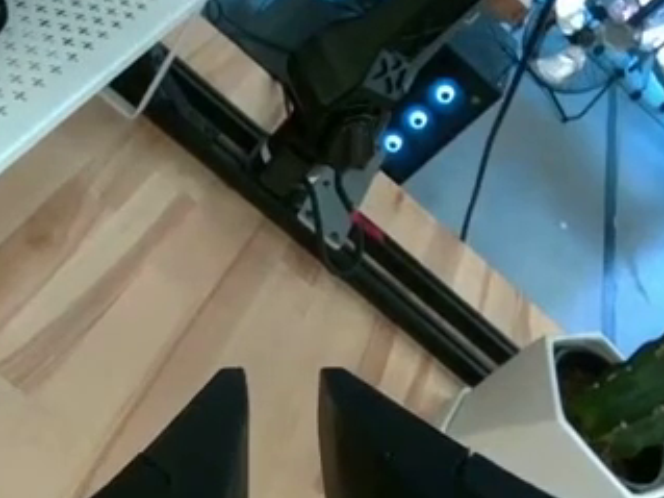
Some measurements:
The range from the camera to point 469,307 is 0.70 m.
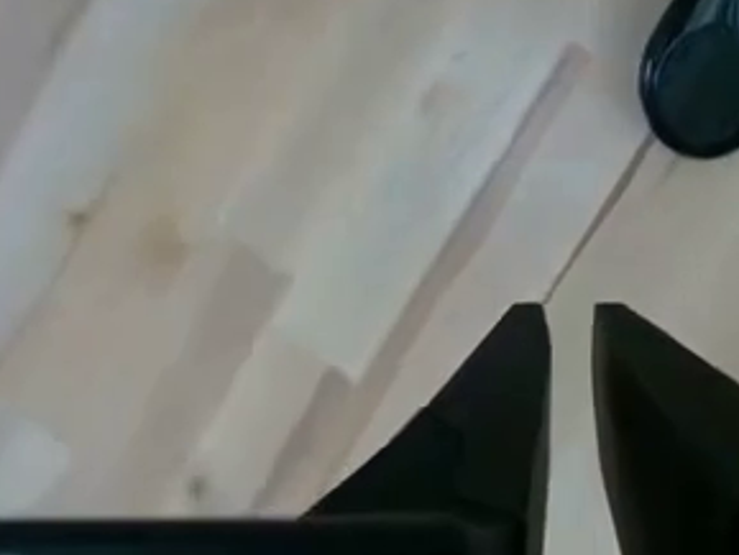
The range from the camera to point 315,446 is 0.34 m.
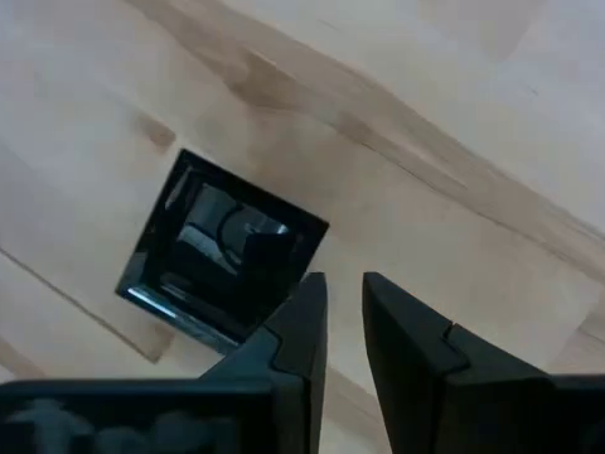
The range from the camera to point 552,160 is 0.15 m.
